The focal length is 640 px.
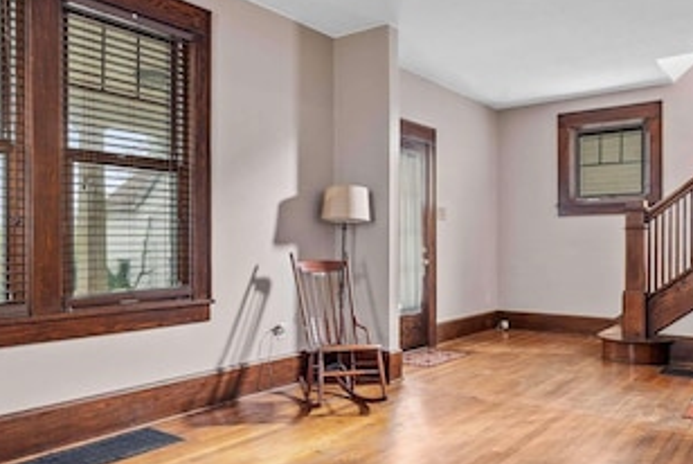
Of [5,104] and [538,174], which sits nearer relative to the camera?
[5,104]

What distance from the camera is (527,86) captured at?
22.9ft

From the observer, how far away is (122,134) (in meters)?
3.79

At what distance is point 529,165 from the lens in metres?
7.85

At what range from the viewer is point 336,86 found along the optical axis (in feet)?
17.1

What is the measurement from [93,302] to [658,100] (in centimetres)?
612

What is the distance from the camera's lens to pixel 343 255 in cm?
516

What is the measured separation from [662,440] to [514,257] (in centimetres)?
454

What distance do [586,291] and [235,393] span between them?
470 centimetres

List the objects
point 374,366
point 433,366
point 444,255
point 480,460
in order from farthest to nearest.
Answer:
point 444,255
point 433,366
point 374,366
point 480,460

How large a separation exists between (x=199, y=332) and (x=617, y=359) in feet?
12.7

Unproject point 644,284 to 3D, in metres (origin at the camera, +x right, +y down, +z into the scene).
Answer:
(2.76, 0.50, 5.85)

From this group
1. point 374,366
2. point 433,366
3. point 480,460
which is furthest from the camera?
point 433,366

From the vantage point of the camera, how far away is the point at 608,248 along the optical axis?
7.22 m

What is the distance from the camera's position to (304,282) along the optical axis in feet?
16.0

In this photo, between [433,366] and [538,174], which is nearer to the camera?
[433,366]

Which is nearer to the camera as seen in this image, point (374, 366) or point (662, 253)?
point (374, 366)

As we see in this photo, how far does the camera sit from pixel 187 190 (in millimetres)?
4127

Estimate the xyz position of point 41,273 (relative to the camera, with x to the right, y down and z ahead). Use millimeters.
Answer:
(-1587, 226, 3311)

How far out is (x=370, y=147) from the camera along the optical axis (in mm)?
5025

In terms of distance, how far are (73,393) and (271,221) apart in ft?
5.93

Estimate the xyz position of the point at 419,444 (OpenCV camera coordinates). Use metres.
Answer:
(0.40, 1.16, 3.39)

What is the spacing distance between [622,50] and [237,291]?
158 inches
